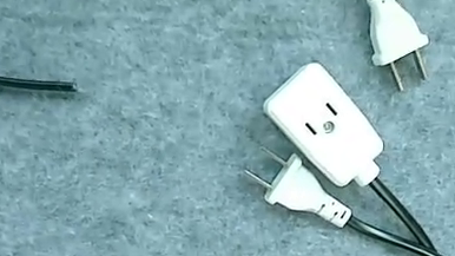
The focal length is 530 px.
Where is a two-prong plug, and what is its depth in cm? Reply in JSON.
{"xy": [295, 188], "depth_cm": 23.5}
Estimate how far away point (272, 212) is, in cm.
24.7
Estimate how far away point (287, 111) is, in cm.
21.9
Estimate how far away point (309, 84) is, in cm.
21.9
